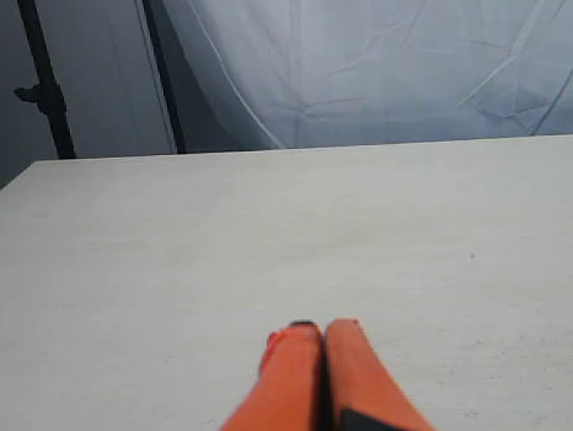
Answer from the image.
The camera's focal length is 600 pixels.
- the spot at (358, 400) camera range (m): 0.086
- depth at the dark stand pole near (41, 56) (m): 0.783
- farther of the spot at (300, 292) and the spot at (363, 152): spot at (363, 152)
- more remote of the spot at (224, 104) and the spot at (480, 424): spot at (224, 104)
